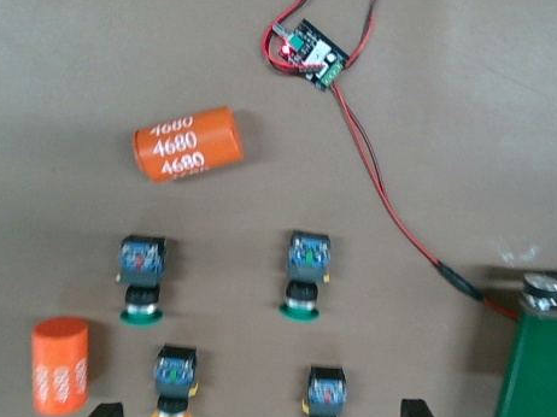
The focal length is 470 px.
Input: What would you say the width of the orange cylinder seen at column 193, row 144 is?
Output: around 0.044 meters
